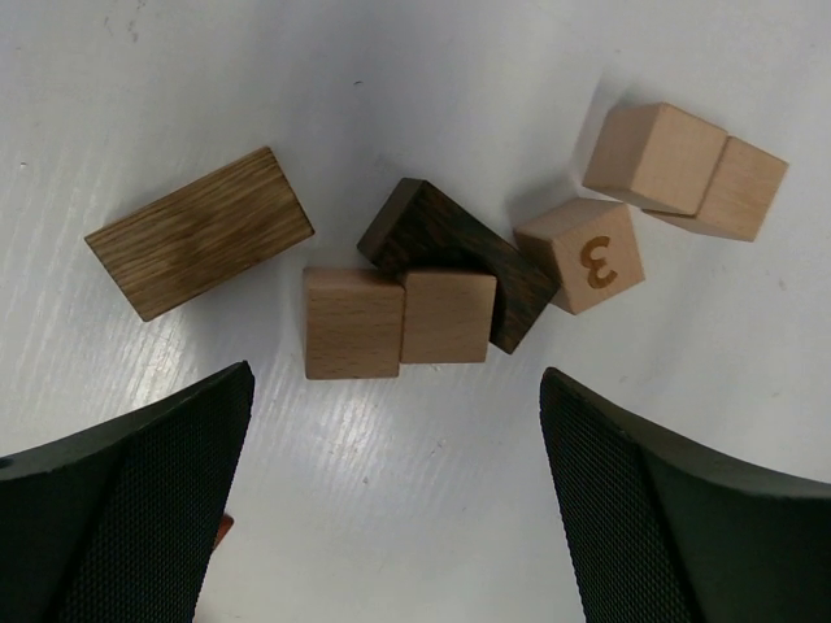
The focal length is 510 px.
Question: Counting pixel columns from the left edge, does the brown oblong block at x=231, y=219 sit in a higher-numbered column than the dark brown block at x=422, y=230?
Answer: no

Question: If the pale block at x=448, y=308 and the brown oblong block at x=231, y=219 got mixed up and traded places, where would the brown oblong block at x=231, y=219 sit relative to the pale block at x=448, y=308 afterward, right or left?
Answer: right

